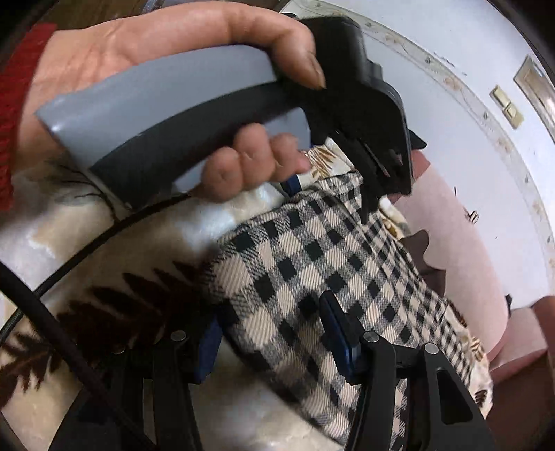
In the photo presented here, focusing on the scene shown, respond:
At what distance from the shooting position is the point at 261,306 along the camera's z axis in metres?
0.108

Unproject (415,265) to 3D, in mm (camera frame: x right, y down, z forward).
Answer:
(260, 71, 338)

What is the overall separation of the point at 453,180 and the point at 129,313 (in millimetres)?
855

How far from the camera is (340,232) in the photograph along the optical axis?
0.177 metres

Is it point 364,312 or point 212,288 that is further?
point 364,312

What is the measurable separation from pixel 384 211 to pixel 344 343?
432mm

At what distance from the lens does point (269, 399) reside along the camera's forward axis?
0.091m

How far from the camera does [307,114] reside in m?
0.094

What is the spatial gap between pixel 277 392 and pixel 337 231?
0.131 meters

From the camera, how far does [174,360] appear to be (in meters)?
0.058

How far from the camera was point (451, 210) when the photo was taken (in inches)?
17.23

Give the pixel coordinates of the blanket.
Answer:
[85, 221]

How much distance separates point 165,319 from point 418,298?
279 millimetres

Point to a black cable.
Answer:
(85, 249)

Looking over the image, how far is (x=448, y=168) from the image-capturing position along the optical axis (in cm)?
55.5

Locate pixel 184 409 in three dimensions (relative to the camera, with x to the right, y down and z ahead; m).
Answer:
(-0.026, 0.051, 0.039)

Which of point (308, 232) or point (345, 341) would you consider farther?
point (308, 232)

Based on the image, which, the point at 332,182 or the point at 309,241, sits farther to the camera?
the point at 332,182

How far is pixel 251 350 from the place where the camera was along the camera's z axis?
3.75 inches
